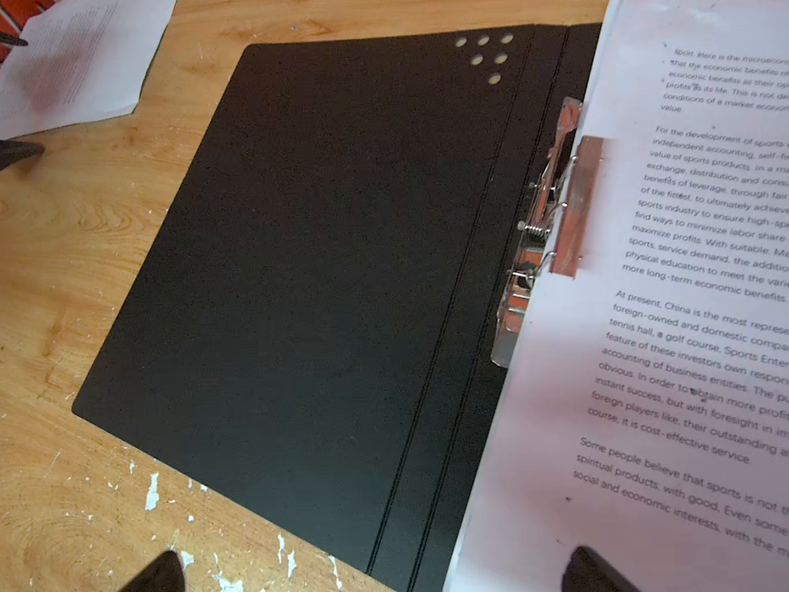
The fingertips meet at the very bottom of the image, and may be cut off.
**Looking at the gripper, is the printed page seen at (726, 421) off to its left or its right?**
Right

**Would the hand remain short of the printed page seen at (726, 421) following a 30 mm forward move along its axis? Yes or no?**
Yes

